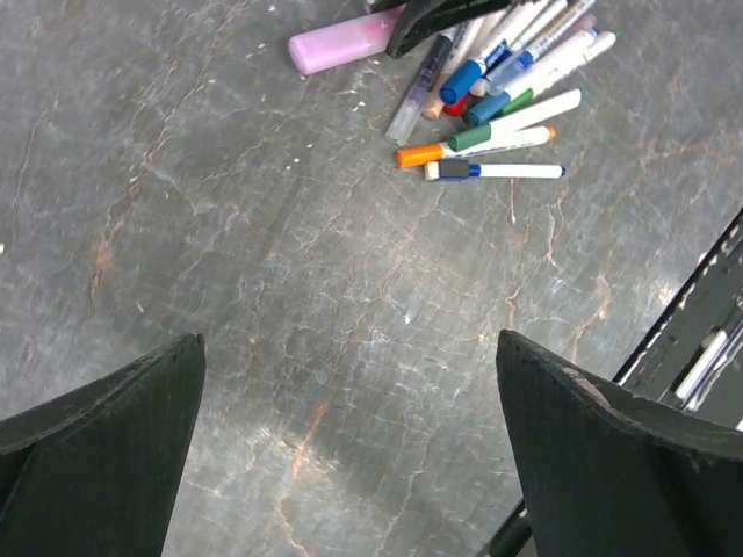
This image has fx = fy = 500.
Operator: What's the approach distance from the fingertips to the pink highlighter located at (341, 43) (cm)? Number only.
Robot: 21.8
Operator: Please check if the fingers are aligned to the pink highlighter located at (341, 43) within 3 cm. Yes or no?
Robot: yes
